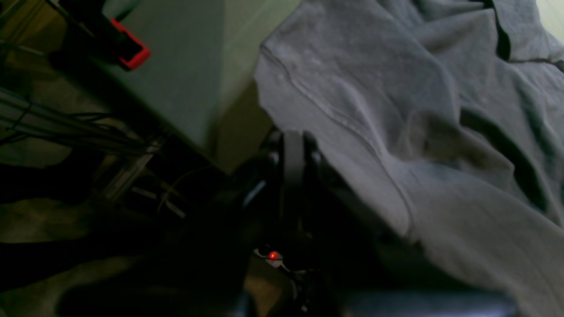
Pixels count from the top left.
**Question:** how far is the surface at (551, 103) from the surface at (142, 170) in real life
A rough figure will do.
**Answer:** 1.11 meters.

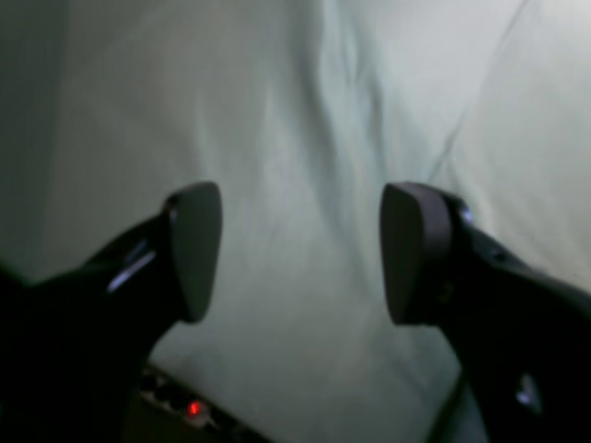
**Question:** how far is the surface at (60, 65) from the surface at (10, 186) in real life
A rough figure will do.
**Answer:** 0.08 meters.

